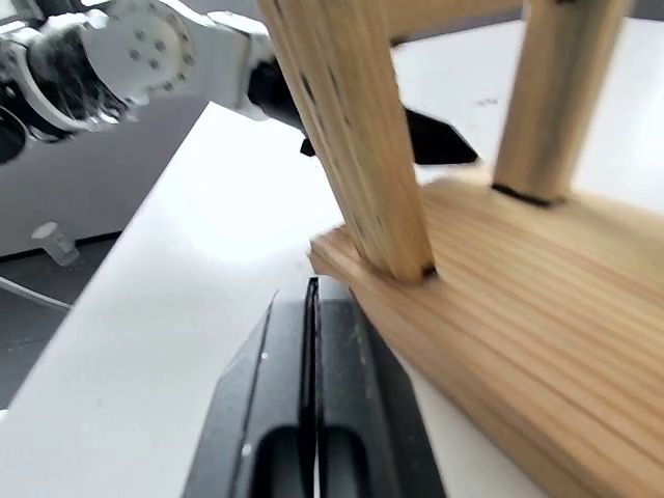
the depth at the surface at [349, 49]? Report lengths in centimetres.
9 cm.
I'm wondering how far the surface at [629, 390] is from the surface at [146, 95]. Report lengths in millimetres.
approx 293 mm
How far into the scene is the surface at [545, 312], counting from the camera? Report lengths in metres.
It's roughly 0.12 m from the lens.
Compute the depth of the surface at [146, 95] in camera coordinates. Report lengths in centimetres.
Estimated at 22 cm.
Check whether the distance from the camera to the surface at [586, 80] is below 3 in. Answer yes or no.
No.
